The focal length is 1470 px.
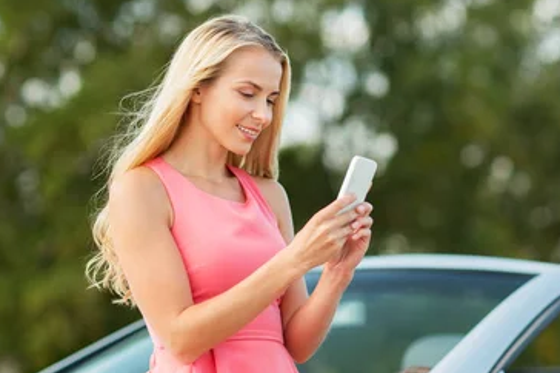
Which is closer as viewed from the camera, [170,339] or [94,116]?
[170,339]

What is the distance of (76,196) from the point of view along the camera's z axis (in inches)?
796

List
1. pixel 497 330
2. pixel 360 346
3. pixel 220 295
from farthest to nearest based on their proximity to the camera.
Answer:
1. pixel 360 346
2. pixel 497 330
3. pixel 220 295

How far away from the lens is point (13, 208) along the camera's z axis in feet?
69.9

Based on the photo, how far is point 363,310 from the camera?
4.44 metres

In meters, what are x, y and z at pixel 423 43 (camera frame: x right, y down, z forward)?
(2.10, -2.08, 21.45)

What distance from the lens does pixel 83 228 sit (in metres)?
19.9

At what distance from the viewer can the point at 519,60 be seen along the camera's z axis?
2420 centimetres

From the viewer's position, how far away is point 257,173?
2926 mm

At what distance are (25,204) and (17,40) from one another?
236 cm

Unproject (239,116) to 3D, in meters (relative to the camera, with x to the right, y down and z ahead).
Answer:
(-0.07, -0.13, 2.69)

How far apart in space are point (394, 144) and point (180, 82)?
1883 cm

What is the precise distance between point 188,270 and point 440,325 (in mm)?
2057

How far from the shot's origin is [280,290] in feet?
8.11

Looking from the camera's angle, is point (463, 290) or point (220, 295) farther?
point (463, 290)

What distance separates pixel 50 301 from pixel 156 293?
1767 cm

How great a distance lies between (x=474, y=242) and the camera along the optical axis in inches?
888

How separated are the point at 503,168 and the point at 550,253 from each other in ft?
18.1

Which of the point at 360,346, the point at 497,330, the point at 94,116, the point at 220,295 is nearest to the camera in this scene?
the point at 220,295

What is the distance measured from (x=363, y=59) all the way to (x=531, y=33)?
15739 mm

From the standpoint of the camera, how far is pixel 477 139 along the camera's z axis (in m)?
22.4

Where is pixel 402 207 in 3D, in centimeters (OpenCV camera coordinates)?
(182, 31, 2191)

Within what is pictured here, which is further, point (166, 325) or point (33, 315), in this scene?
point (33, 315)
